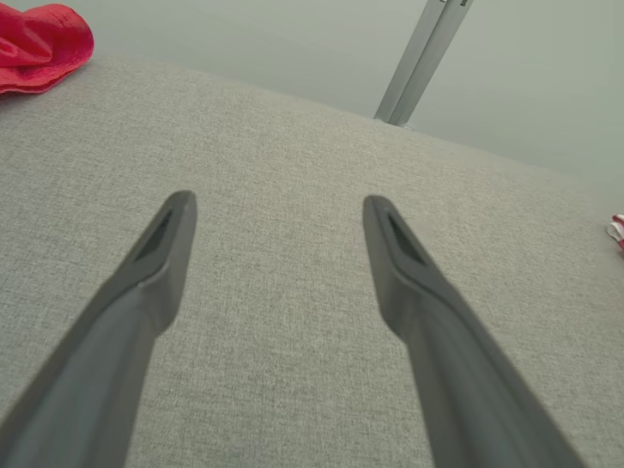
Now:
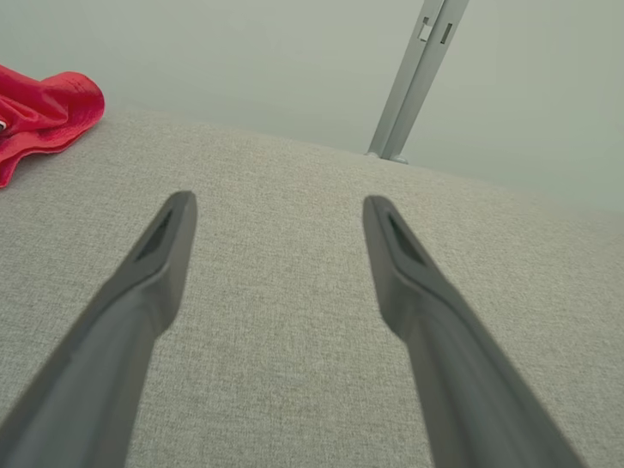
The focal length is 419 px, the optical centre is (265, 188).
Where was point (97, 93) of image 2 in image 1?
[85, 30]
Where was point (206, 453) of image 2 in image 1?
[187, 437]
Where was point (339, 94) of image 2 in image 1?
[349, 55]
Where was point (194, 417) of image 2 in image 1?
[176, 396]
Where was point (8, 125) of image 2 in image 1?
out of view
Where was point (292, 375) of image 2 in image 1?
[288, 353]
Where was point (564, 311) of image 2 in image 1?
[580, 296]
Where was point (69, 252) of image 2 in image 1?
[44, 203]
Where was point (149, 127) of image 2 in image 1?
[143, 73]
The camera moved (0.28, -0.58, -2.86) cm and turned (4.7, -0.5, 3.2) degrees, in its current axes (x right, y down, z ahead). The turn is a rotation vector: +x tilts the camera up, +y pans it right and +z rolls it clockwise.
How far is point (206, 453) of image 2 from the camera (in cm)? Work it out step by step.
In image 1: (187, 437)
Lens distortion: small
Without the rotation = (187, 437) rotated by (-4.7, 0.5, -3.2) degrees = (202, 490)
Disparity in y = 490 − 453 = 37 px
Pixels from centre = 490 − 188 = 302 px
Depth = (focal length × move down − pixels from centre × move ahead) ÷ disparity = (419 × (-0.58) − 302 × (-2.86)) ÷ 37 = (-243.02 − (-863.72)) ÷ 37 = 620.7 ÷ 37 = 16.8 cm
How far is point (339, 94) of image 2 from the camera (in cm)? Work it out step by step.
In image 1: (349, 55)
Lens distortion: small
Without the rotation = (349, 55) rotated by (-4.7, 0.5, -3.2) degrees = (344, 87)
Disparity in y = 87 − 94 = -7 px, too small to triangulate
Depth by eye ≈ 69.6 cm
